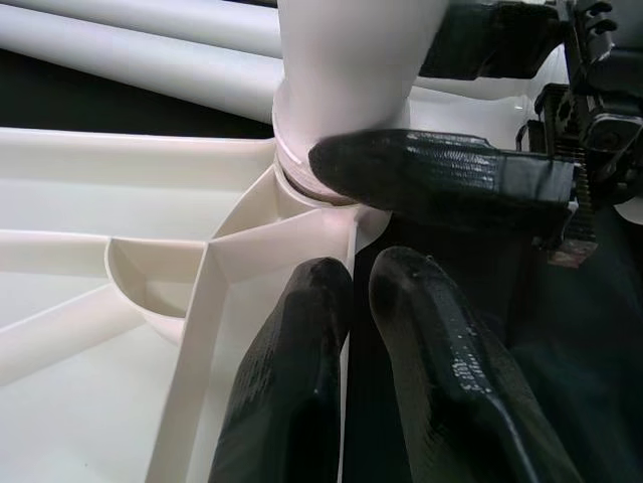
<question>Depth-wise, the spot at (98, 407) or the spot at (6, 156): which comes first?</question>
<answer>The spot at (98, 407).</answer>
